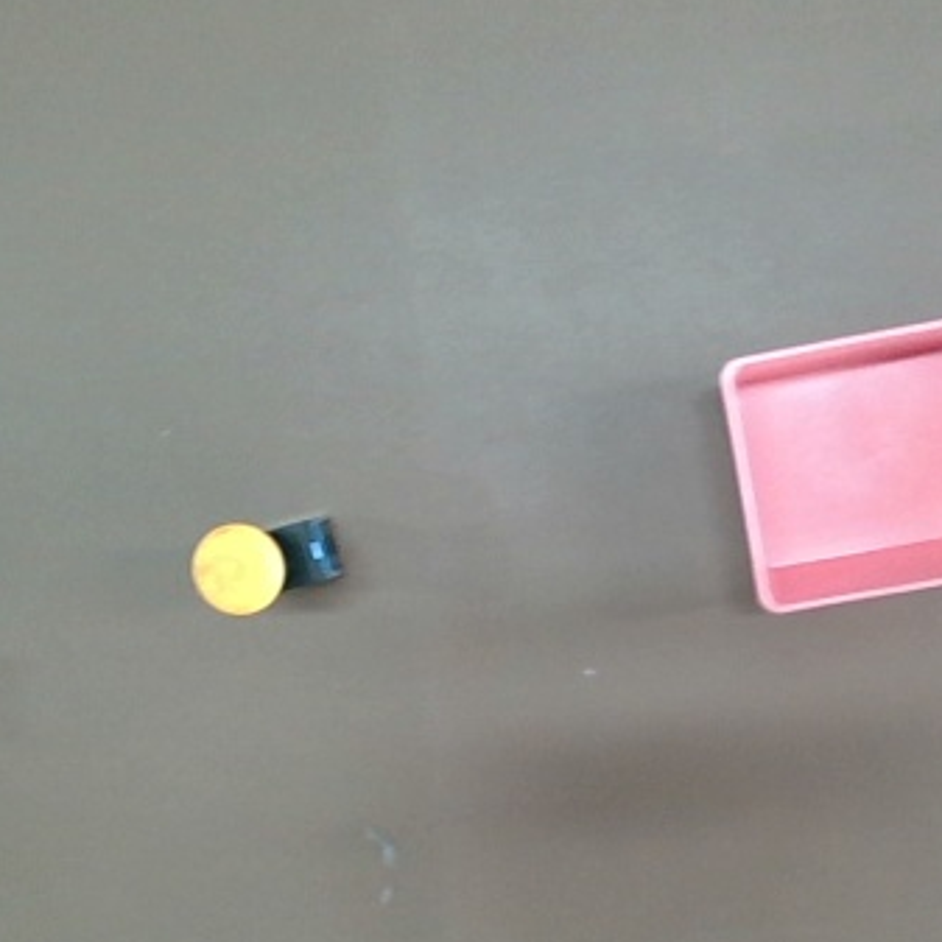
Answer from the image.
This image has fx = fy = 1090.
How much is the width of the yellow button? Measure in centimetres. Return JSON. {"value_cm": 4.1}
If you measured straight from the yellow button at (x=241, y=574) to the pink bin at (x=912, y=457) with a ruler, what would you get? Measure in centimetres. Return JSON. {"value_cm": 31.2}
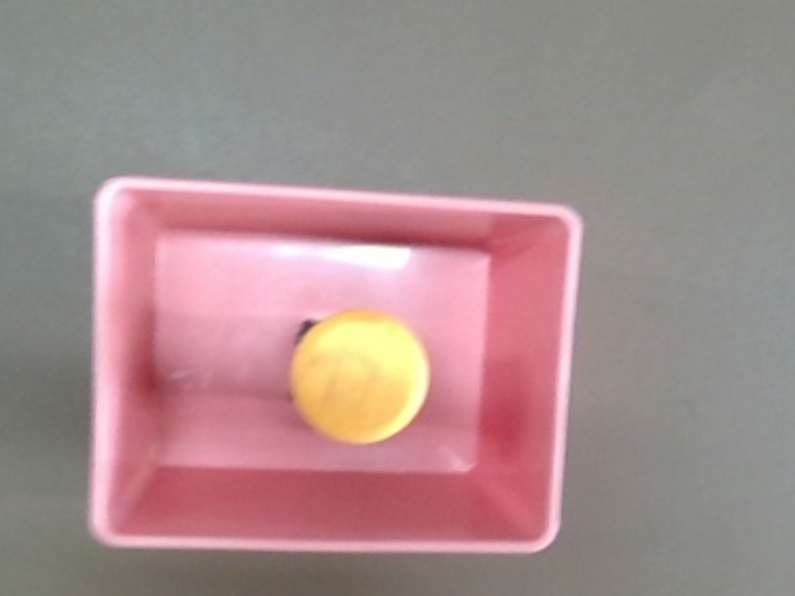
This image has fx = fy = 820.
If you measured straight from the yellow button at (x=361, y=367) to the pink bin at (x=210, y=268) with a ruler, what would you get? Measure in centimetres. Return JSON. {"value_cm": 9.9}
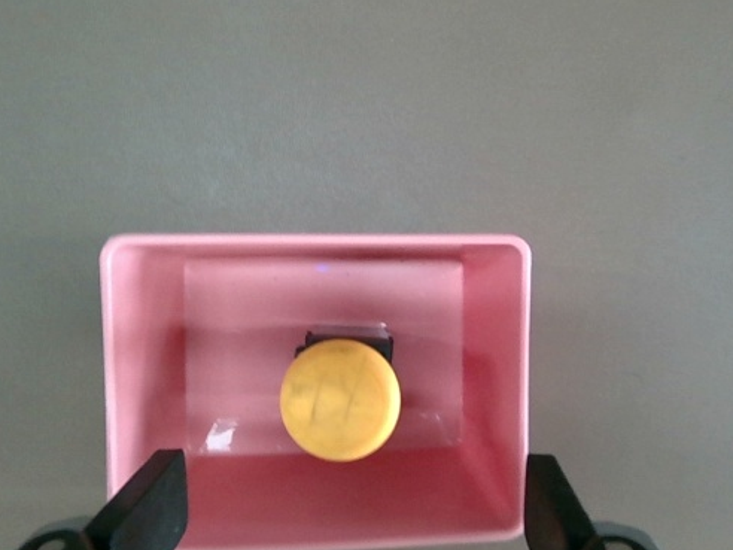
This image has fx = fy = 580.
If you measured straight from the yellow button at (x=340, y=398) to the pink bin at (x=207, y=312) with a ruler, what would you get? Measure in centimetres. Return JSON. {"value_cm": 10.3}
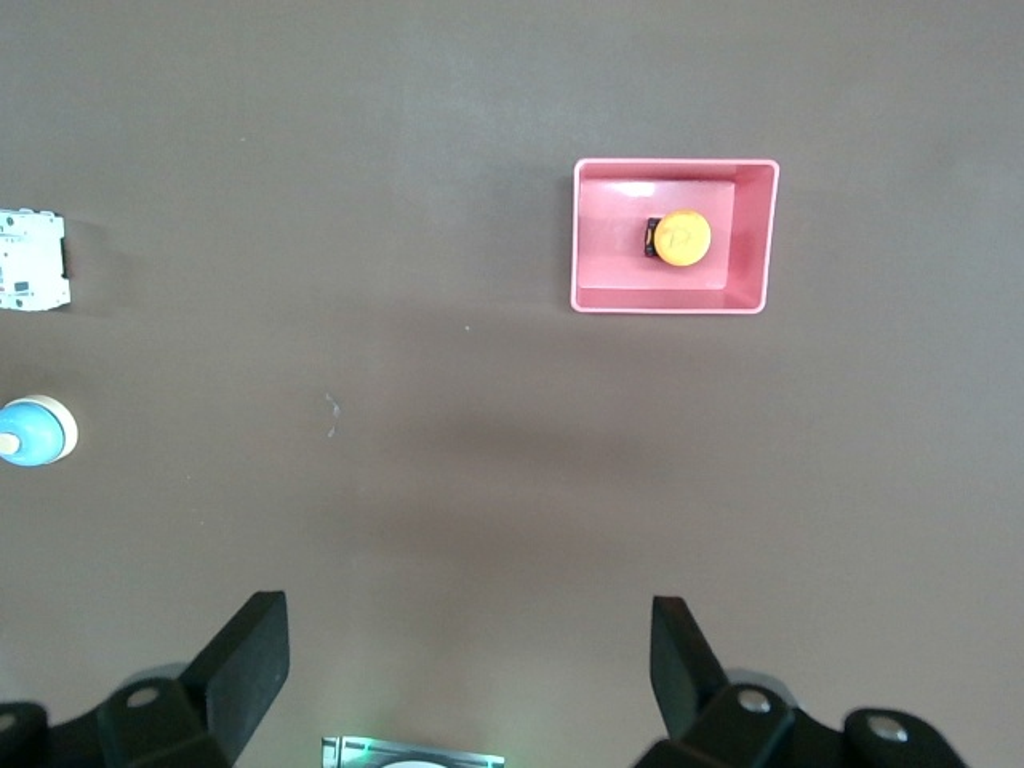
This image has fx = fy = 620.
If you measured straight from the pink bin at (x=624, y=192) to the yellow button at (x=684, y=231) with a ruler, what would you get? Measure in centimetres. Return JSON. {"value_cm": 9.4}
